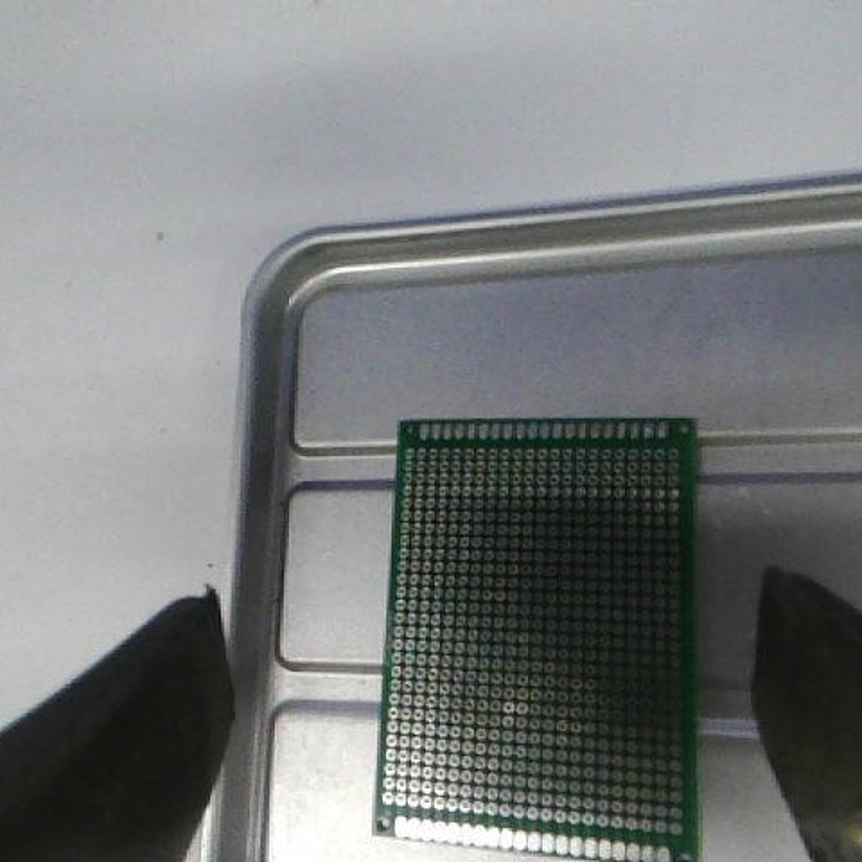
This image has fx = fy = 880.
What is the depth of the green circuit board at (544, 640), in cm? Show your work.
Actual size ≈ 6.1 cm
Endpoints: (385, 640), (694, 640)
Size in the image = 694 − 385 = 309 px
Depth = focal length × actual size / size in the image = 880 × 6.1 / 309 = 17.4 cm
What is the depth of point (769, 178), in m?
0.183
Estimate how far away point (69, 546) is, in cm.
20.7
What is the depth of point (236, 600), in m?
0.185
